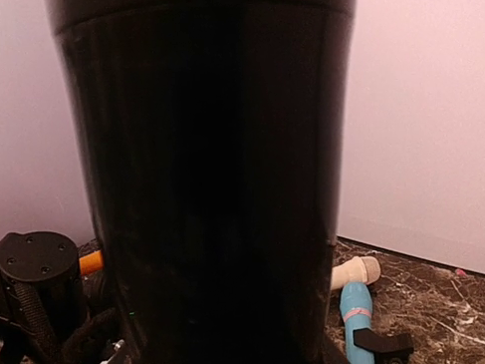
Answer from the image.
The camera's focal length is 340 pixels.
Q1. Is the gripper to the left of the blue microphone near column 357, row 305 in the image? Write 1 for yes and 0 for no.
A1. 1

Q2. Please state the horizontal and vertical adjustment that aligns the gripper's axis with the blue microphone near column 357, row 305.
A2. right by 16.9 cm; down by 24.7 cm

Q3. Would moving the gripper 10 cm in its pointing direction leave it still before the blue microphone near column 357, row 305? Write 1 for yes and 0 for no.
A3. 1

